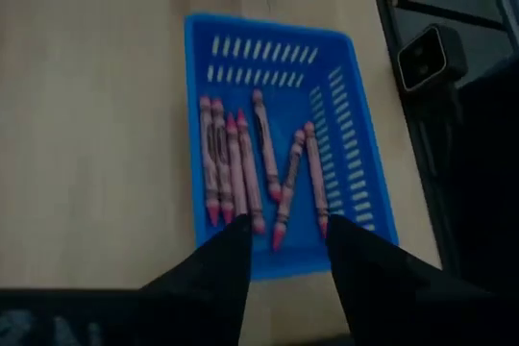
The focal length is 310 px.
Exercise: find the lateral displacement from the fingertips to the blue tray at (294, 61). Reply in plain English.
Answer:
About 12 millimetres to the right.
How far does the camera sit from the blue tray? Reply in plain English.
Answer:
It's roughly 225 millimetres from the lens.
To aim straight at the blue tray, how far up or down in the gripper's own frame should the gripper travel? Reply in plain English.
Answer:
Move 56 millimetres up.
